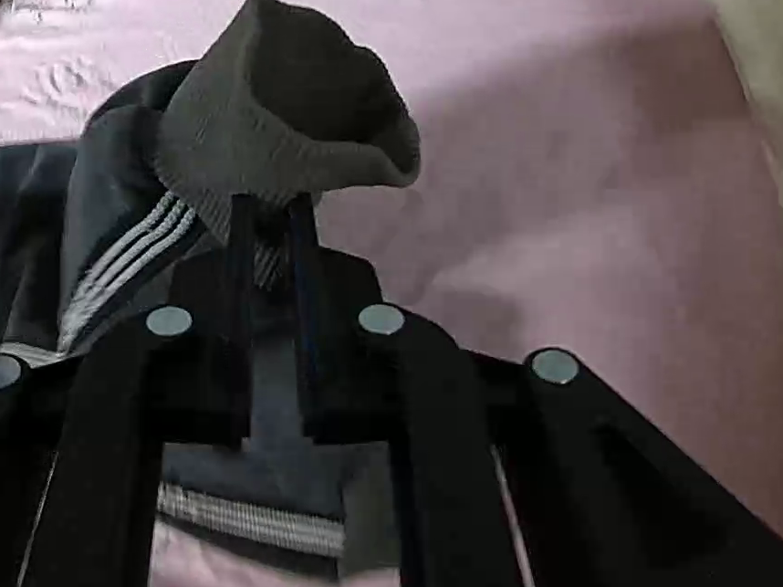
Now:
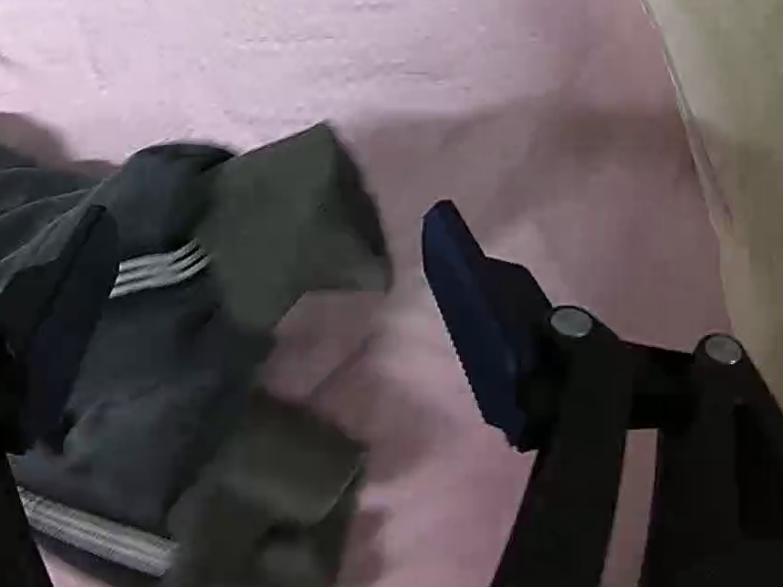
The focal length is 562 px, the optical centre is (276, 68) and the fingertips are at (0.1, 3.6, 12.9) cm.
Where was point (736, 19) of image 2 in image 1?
out of view
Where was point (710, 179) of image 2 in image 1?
[778, 166]
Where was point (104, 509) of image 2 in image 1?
[271, 501]
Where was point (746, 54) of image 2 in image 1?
out of view
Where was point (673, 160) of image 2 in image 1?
[745, 152]
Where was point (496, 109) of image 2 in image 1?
[595, 116]
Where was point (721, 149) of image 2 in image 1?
out of view
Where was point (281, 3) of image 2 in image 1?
[388, 27]
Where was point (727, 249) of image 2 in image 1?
out of view
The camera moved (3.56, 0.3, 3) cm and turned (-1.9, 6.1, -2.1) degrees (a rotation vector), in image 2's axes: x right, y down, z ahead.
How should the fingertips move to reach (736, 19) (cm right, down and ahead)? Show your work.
Same point in image 1: out of view, so can't triangulate
Depth by eye: about 17.6 cm
Right of the camera: about 19.3 cm
Down from the camera: about -2.0 cm
Offset = (right, down, depth) - fingertips = (19.3, -2.0, 17.6) - (0.1, 3.6, 12.9) = (19.2, -5.6, 4.7) cm
Would the fingertips close on that exact spot? no
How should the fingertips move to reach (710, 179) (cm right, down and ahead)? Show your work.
Same point in image 1: (778, 166)
Lens distortion: too large to triangulate
Depth by eye: about 18.8 cm
Right of the camera: about 19.0 cm
Down from the camera: about 4.9 cm
Offset = (right, down, depth) - fingertips = (19.0, 4.9, 18.8) - (0.1, 3.6, 12.9) = (18.9, 1.3, 5.9) cm
Would the fingertips close on that exact spot? no
